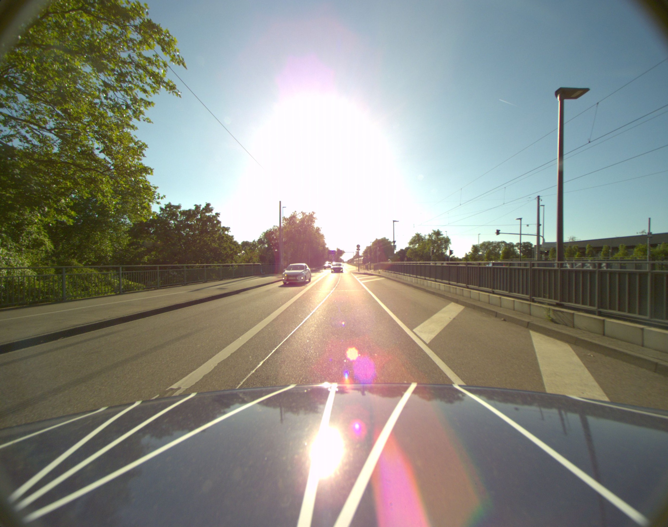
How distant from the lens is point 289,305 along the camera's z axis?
9236 millimetres

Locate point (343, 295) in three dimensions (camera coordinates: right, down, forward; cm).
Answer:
(39, 140, 1117)

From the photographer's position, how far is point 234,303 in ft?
32.9

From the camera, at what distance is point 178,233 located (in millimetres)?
25378

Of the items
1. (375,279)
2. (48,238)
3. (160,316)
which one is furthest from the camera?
(375,279)

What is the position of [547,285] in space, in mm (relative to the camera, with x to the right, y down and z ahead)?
(4595, 421, 5073)

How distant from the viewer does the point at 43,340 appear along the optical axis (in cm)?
510

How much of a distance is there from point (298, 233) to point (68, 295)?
44.0 metres

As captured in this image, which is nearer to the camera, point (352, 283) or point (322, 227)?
point (352, 283)

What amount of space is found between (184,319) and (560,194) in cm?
1044

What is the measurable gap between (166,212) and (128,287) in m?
18.3

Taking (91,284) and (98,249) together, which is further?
(98,249)

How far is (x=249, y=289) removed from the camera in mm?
14019

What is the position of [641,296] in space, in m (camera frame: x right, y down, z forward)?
(4.57, 0.45, 3.50)

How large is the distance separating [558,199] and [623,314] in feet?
8.07

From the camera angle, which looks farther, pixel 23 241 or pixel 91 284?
pixel 91 284

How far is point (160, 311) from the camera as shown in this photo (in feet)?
26.1

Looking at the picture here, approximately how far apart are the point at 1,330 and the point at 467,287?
42.7 ft

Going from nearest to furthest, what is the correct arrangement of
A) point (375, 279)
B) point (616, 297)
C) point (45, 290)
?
point (616, 297) → point (45, 290) → point (375, 279)

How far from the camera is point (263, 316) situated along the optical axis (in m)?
7.43

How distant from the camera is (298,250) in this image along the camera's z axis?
5197 cm

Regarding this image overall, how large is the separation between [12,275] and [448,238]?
255 ft

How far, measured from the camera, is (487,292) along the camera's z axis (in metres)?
7.21
